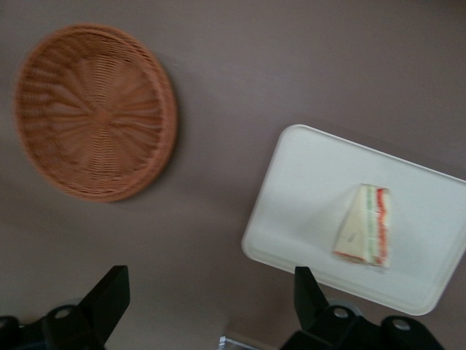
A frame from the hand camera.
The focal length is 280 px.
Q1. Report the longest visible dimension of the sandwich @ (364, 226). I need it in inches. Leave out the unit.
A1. 5.7

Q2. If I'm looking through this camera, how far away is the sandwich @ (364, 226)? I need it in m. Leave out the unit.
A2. 0.510

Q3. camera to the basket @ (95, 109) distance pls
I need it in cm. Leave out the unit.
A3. 51.4

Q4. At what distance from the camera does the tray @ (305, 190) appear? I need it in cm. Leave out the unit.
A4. 51.3

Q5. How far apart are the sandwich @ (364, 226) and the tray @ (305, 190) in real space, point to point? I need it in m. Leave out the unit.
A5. 0.125

